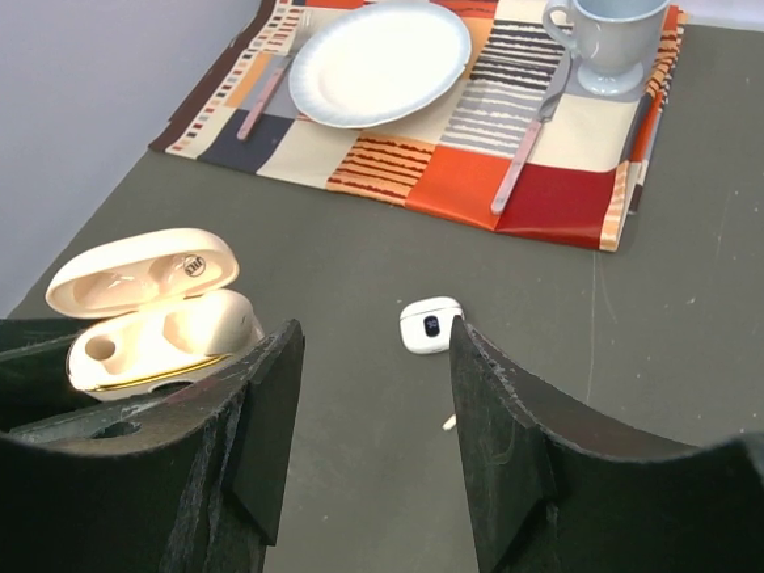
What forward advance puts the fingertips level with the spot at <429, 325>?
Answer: The spot at <429, 325>: 15.0 cm.
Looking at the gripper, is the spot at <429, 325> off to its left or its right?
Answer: Hmm, right.
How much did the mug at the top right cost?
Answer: The photo can't tell what the mug cost.
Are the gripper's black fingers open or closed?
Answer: The gripper is open, with a gap between its fingers.
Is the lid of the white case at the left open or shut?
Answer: It is open
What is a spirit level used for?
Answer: It is used to check whether a surface is perfectly horizontal or vertical.
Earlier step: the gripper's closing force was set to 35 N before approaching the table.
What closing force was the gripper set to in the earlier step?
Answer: 35 N
